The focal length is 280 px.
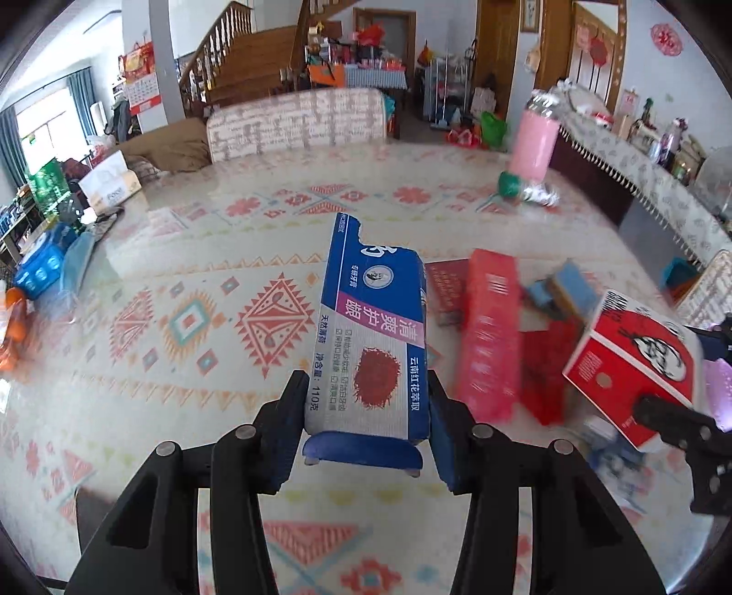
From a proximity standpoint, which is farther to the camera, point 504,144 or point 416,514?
point 504,144

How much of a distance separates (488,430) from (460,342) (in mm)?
160

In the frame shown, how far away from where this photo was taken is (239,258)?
11.69 inches

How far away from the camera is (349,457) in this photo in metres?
0.09

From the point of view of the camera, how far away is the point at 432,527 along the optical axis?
13.4cm

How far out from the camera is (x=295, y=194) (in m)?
0.39

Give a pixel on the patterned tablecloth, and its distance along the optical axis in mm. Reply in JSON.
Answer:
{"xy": [192, 284], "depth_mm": 273}

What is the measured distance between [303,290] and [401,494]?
0.20 metres

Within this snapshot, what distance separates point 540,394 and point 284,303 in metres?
0.24

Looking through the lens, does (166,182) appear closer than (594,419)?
No

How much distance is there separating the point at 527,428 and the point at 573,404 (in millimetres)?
43

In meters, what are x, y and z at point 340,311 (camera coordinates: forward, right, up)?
(0.124, -0.011, -0.003)

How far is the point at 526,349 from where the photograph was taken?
210 mm

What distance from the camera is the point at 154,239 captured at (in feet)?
1.11

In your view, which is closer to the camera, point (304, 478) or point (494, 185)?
point (304, 478)

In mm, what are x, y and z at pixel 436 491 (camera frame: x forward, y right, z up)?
(151, 47, -123)

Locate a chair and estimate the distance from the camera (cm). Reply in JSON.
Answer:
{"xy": [298, 121], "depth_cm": 50.5}

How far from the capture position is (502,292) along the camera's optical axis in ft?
0.65

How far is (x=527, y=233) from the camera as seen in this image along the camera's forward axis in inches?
12.86
